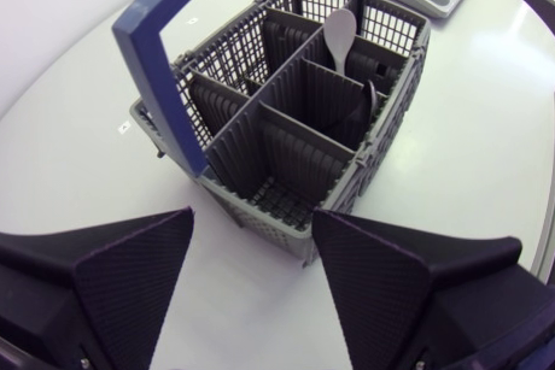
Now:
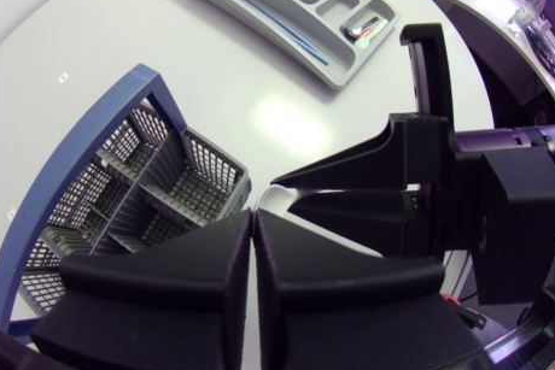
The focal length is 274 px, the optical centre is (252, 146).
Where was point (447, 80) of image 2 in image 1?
moved
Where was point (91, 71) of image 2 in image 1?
[222, 14]
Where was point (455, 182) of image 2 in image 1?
moved
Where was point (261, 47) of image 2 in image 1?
out of view
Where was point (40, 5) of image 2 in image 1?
out of view
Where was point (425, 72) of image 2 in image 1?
moved
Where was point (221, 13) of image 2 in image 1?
out of view
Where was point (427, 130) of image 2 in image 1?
moved
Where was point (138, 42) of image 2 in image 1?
out of view
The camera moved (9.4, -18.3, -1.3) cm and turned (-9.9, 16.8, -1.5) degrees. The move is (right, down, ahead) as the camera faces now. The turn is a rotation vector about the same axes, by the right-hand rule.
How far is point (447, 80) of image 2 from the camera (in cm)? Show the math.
In image 1: it moved, so can't triangulate
Estimated depth ≈ 10.0 cm
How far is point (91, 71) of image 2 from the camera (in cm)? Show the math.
In image 1: (222, 14)
Lens distortion: too large to triangulate
Estimated depth ≈ 37.1 cm
